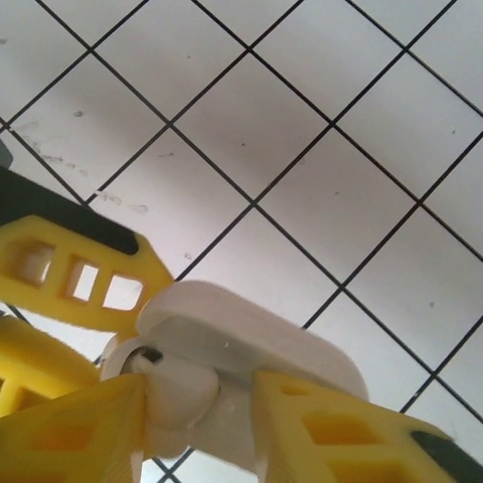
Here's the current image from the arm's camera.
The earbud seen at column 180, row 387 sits 0.7cm from the gripper's fingertips.
